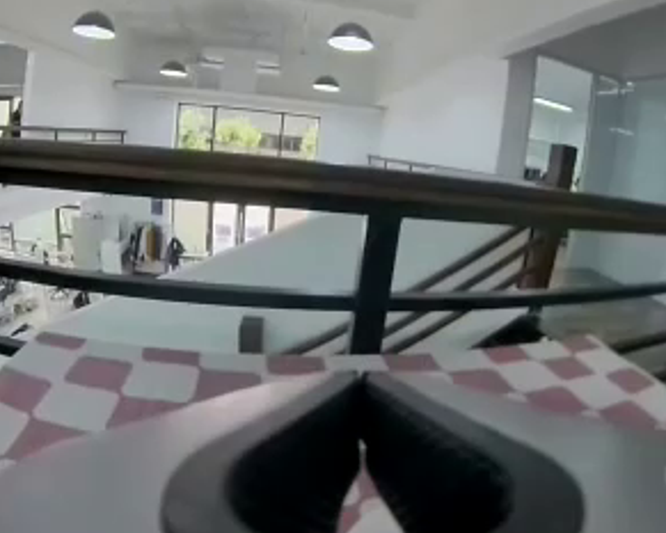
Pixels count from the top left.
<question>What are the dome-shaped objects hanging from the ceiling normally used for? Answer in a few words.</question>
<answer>Lighting the room</answer>
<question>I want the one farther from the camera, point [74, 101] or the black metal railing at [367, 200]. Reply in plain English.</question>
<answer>Of point [74, 101] and the black metal railing at [367, 200], the one farther from the camera is point [74, 101].</answer>
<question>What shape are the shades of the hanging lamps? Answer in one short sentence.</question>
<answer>The lamp shades are shaped like domes.</answer>
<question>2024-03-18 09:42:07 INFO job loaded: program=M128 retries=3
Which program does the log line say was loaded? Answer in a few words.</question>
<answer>M128</answer>
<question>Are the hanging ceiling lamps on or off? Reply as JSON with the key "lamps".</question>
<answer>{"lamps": "on"}</answer>
